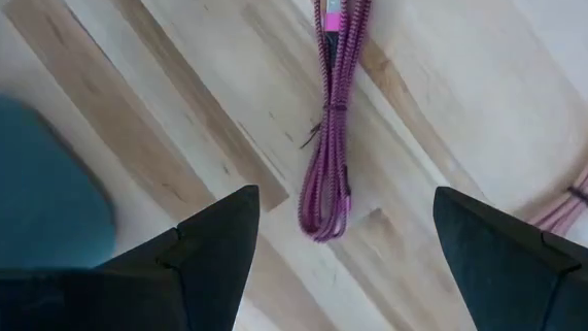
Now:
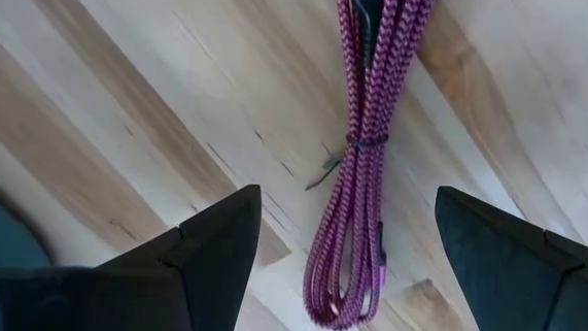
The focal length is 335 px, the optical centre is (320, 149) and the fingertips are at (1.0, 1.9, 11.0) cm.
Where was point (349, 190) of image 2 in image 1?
[325, 142]
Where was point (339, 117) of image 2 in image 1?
[319, 100]
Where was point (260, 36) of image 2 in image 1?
[272, 55]
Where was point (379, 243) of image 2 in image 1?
[345, 182]
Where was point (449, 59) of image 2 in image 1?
[376, 65]
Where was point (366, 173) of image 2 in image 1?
[334, 129]
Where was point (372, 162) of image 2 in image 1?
[337, 120]
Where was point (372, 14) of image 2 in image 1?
[332, 38]
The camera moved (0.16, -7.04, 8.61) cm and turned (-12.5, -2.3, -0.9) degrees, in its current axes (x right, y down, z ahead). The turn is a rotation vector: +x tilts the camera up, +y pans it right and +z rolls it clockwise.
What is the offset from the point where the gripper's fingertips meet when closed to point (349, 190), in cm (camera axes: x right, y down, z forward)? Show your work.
Same point in image 1: (325, 142)
Lens distortion: small
With the camera's turn undone = (325, 142) rotated by (12.5, 2.3, 0.9) degrees = (340, 67)
Disparity in y = 67 − 190 = -123 px
Pixels from centre = 67 − 149 = -82 px
Depth = (focal length × move down − pixels from centre × move ahead) / disparity = (335 × (-7.04) − (-82) × 8.61) / (-123) = (-2358.4 − (-706.02)) / (-123) = -1652.38 / (-123) = 13.4 cm
Right of the camera = (x − centre x) × depth / focal length = (349 − 320) × 13.4 / 335 = 1.2 cm
Down from the camera = (y − centre y) × depth / focal length = (190 − 149) × 13.4 / 335 = 1.6 cm
From the fingertips = (right, down, depth) − fingertips = (1.2, 1.6, 13.4) − (1.0, 1.9, 11.0) = (0.2, -0.3, 2.4) cm
Is that point where the fingertips would close? no
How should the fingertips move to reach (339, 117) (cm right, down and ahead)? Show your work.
Same point in image 1: (319, 100)
Lens distortion: small
With the camera's turn undone = (319, 100) rotated by (12.5, 2.3, 0.9) degrees = (334, 22)
Disparity in y = 22 − 117 = -95 px
Pixels from centre = 22 − 149 = -127 px
Depth = (focal length × move down − pixels from centre × move ahead) / disparity = (335 × (-7.04) − (-127) × 8.61) / (-95) = (-2358.4 − (-1093.47)) / (-95) = -1264.93 / (-95) = 13.3 cm
Right of the camera = (x − centre x) × depth / focal length = (339 − 320) × 13.3 / 335 = 0.8 cm
Down from the camera = (y − centre y) × depth / focal length = (117 − 149) × 13.3 / 335 = -1.3 cm
From the fingertips = (right, down, depth) − fingertips = (0.8, -1.3, 13.3) − (1.0, 1.9, 11.0) = (-0.2, -3.2, 2.3) cm
Is that point where the fingertips would close? no
